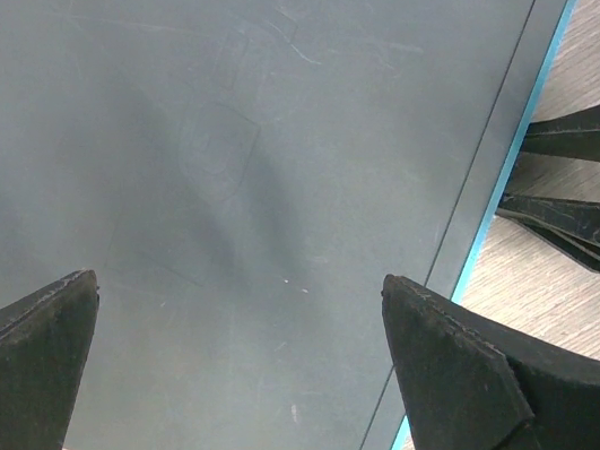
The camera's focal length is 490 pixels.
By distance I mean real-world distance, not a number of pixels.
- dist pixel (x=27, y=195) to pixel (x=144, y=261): 2.4 inches.
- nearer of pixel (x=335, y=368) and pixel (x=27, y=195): Pixel (x=27, y=195).
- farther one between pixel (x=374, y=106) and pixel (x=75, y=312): Pixel (x=374, y=106).
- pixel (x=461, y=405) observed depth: 4.0 inches.
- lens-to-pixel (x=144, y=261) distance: 8.8 inches.
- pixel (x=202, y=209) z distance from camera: 8.9 inches.
